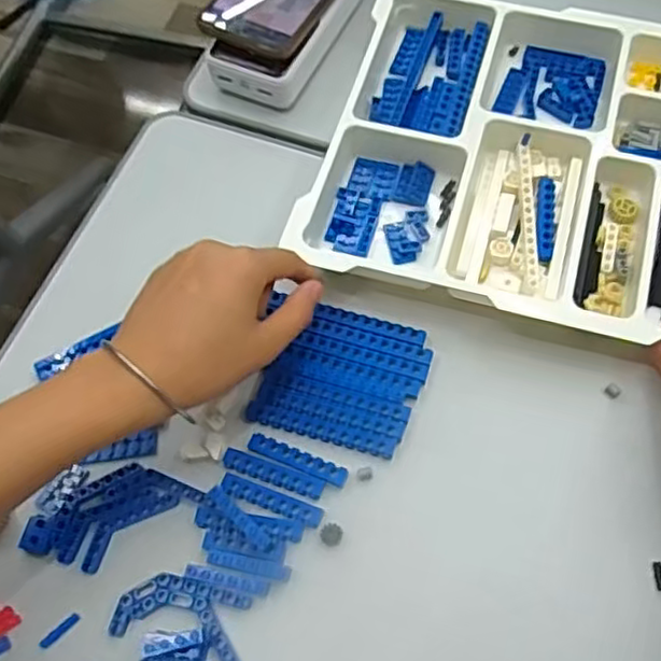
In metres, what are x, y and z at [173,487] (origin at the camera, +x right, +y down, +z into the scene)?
(-0.093, 0.096, 0.434)

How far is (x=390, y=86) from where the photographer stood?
0.550m

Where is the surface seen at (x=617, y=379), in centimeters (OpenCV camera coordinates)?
(18.0, 3.1, 42.4)

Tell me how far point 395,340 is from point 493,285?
0.074 meters

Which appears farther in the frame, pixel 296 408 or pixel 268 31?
pixel 268 31

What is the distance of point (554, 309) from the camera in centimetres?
43.5

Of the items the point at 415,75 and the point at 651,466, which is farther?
the point at 415,75

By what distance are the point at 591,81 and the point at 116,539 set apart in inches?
18.18

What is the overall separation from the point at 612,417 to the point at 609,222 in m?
0.137

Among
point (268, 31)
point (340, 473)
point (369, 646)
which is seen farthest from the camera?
point (268, 31)

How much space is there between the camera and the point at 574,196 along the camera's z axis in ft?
1.549

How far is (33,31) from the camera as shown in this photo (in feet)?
4.920

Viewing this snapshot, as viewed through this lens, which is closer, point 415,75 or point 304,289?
point 304,289

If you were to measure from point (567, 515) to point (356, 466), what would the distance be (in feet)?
0.425

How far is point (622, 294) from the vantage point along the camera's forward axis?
1.463ft

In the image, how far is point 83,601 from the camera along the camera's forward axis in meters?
0.411

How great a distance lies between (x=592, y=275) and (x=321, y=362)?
18.6cm

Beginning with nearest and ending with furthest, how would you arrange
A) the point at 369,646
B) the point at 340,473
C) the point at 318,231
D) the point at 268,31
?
1. the point at 369,646
2. the point at 340,473
3. the point at 318,231
4. the point at 268,31

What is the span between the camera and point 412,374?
0.447 m

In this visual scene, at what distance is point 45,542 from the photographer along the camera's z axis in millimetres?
427

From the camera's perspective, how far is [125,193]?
0.539 m

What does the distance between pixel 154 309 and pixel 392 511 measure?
6.92 inches

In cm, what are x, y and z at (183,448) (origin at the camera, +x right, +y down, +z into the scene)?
(-8.8, 7.3, 43.9)
